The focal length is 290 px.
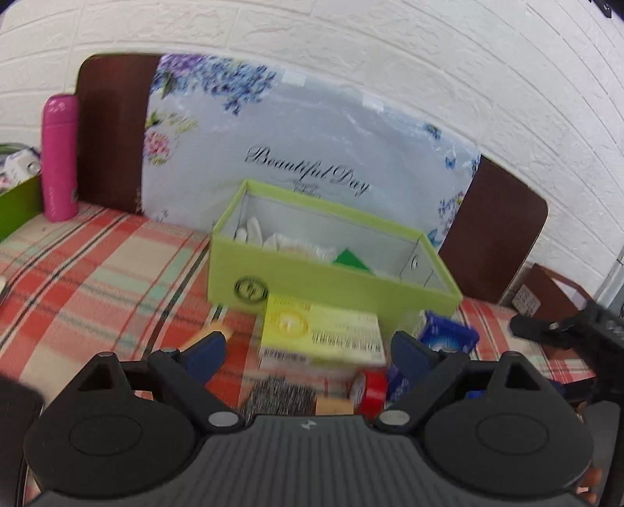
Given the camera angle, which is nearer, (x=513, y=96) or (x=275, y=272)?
(x=275, y=272)

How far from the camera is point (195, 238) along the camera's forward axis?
396 mm

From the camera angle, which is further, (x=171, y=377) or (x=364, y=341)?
(x=364, y=341)

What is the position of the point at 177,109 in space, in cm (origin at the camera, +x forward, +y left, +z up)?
(32.2, 17.5, 20.7)

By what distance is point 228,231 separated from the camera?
0.329m

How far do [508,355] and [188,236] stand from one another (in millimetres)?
404

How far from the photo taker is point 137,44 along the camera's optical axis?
279mm

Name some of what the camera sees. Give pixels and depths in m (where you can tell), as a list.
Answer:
- dark green bin (16,207)
- white brick wall (351,47): 0.306 m
- lime-green box (312,281): 0.283 m
- red roll (371,390): 0.224 m
- blue packet (449,337): 0.215 m
- yellow carton (324,332): 0.269 m

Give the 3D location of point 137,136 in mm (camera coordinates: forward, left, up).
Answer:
(340, 249, 185)

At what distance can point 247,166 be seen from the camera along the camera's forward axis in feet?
1.231

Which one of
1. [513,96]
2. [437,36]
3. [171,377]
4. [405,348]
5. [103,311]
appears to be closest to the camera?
[171,377]

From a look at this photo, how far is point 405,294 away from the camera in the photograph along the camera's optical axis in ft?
0.954

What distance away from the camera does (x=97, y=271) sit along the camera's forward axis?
28.0 cm

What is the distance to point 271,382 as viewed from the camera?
0.216m

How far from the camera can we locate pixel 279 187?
1.292 feet

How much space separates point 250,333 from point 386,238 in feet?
0.827

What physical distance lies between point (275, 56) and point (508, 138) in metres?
0.385

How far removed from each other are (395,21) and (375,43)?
0.050 metres
